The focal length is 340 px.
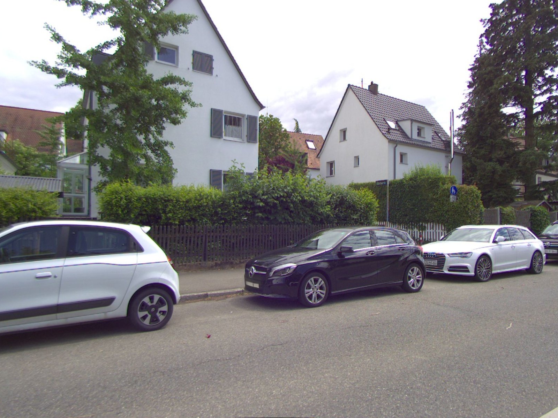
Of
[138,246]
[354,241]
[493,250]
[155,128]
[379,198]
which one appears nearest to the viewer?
[138,246]

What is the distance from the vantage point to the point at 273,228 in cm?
1070

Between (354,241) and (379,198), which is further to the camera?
(379,198)

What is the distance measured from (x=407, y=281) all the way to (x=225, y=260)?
16.3ft

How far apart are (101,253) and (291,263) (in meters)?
3.05

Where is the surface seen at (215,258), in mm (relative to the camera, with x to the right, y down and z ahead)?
(-1798, 1366, 9743)

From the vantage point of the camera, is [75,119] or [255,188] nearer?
[255,188]

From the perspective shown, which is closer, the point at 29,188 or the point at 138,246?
the point at 138,246

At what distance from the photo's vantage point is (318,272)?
639cm

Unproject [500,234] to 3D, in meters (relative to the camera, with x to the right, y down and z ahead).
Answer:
(6.18, 0.69, 9.60)

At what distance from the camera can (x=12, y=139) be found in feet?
90.3

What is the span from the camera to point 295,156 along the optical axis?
92.2 ft

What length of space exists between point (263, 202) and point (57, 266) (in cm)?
714

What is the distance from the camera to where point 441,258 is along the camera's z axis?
8.94m

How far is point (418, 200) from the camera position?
16548 millimetres

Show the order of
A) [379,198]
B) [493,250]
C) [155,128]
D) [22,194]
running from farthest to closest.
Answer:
[379,198] → [155,128] → [493,250] → [22,194]

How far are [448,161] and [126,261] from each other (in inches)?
1177

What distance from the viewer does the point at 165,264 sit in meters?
5.07

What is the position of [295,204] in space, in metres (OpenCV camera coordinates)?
(0.54, -0.13, 11.40)

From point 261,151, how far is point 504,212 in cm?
1921

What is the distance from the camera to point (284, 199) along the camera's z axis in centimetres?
1120

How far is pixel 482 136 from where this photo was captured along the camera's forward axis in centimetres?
2774

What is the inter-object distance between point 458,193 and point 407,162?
37.7ft
